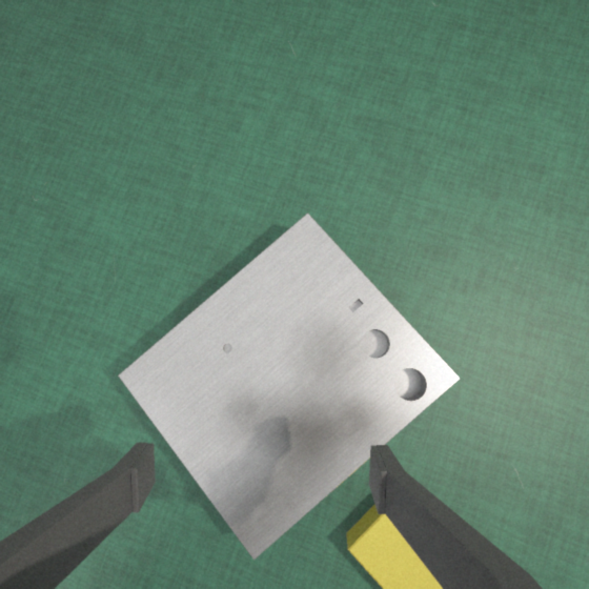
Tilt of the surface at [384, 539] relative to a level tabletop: 0 degrees
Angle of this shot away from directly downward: 10 degrees
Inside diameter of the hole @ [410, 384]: 0.8 inches
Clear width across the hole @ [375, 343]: 0.7 inches
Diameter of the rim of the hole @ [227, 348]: 0.2 inches
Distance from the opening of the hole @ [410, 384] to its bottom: 0.6 inches
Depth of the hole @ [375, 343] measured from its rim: 0.4 inches
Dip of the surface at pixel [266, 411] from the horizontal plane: 0 degrees
